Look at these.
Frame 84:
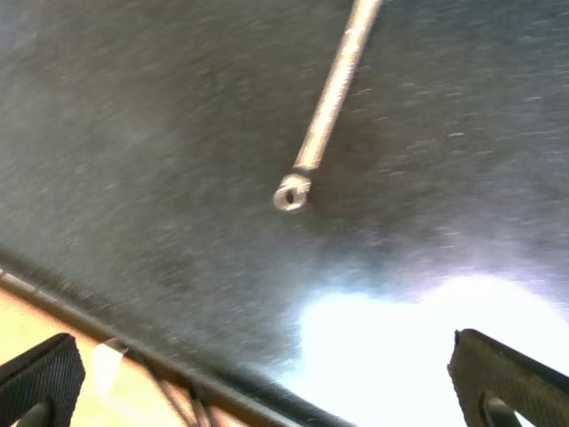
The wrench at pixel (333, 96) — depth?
I'd say 292 mm.
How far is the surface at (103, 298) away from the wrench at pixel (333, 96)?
Best guess: 260 mm.
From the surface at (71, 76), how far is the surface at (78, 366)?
Approximately 340 mm.
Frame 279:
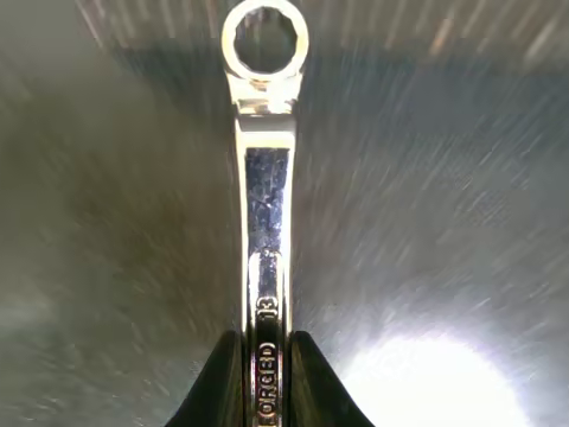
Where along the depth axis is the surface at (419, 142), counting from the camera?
Looks like 231 mm.
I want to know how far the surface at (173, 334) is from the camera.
The camera is 210 mm from the surface at (173, 334).
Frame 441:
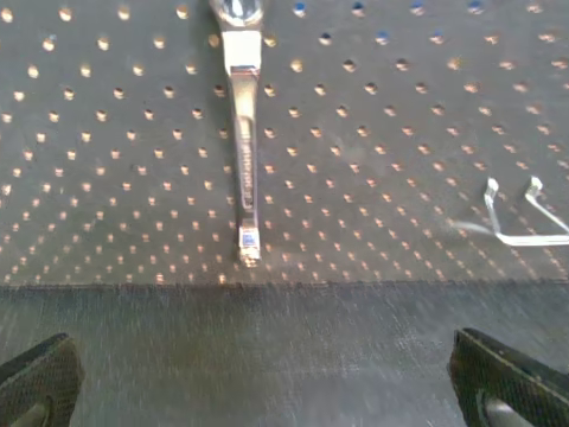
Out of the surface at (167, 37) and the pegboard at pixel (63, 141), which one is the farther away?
It would be the pegboard at pixel (63, 141).
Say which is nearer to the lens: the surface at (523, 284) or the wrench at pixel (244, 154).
The wrench at pixel (244, 154) sits closer.
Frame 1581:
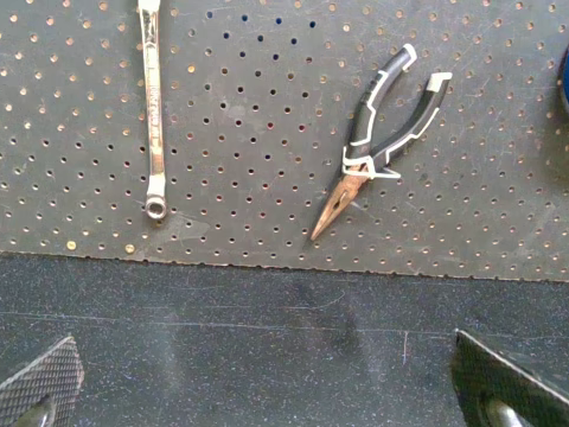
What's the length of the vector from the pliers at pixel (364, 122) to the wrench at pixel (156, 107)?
~165 mm
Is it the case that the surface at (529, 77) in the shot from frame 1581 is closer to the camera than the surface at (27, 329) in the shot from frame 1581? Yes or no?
no
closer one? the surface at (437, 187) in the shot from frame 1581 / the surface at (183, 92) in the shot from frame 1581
The nearer one is the surface at (183, 92) in the shot from frame 1581.
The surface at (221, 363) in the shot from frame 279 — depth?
I'd estimate 80 mm.
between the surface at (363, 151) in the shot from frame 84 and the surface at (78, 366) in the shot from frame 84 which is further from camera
The surface at (363, 151) in the shot from frame 84.
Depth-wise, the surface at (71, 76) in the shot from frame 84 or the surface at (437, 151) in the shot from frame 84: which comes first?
The surface at (437, 151) in the shot from frame 84 is the nearer one.
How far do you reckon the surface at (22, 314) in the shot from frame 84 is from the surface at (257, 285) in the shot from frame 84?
It's about 218 mm.
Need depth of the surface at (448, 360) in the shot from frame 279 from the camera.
Around 210 mm.
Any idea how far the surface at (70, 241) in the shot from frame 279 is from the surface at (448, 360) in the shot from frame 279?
roughly 223 mm
